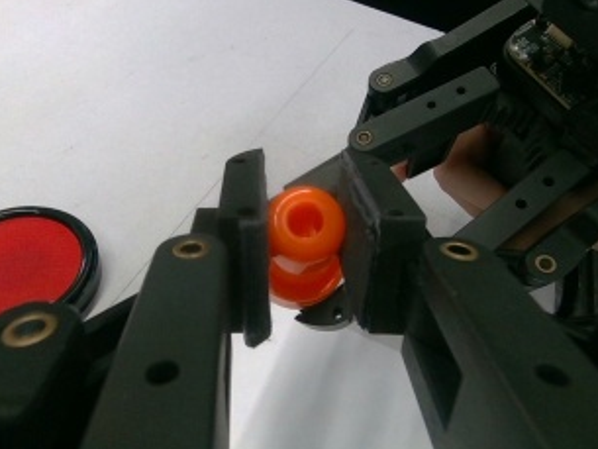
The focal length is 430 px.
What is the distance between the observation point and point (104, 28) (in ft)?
1.080

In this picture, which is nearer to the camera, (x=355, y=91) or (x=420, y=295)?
(x=420, y=295)

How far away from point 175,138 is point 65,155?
65 mm

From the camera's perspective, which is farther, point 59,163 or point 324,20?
point 324,20

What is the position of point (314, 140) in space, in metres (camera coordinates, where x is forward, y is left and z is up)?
(0.291, -0.010, 0.057)

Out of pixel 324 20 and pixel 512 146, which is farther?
pixel 324 20

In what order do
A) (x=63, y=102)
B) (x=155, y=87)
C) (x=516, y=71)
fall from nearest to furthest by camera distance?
1. (x=516, y=71)
2. (x=63, y=102)
3. (x=155, y=87)

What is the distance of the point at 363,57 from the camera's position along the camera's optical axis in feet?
1.222

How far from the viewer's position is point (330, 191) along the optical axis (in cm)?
13.1

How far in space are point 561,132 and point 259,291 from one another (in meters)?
0.102

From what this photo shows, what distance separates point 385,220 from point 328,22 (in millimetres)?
373

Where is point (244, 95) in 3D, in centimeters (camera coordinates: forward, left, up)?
(30.9, 4.0, 9.4)

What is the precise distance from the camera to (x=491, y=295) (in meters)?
0.065

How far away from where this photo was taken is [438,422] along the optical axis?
0.071 m

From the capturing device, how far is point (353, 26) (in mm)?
405

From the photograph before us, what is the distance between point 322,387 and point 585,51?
5.99 inches

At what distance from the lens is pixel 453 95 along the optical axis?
5.24 inches

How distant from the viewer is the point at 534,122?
0.445 feet

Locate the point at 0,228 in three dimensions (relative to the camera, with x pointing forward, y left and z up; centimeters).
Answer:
(18.9, 13.9, -0.2)

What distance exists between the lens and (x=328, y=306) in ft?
0.394

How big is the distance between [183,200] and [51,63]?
0.517ft

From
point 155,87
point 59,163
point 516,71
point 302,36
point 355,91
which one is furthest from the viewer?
point 302,36
